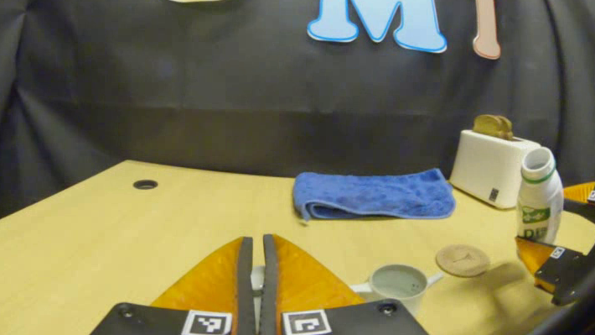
Query: If you measured straight from the spot at (x=428, y=285) to the spot at (x=349, y=299) with a ruler, what would you get?
Result: 0.208 m
Query: Depth reading at the spot at (x=349, y=299)?
Result: 0.082 m
Query: Estimate how far the spot at (x=331, y=142) lies from the spot at (x=76, y=253) in the physical scene.
Result: 0.597 m
Query: From the camera's viewpoint, is the spot at (x=76, y=253) closer in than the spot at (x=331, y=142)?
Result: yes
Query: what is distance of the spot at (x=379, y=100) to the camera
Result: 0.626 m
Query: If I'm looking through this camera, how far away is the spot at (x=428, y=285)?
Result: 0.227 m
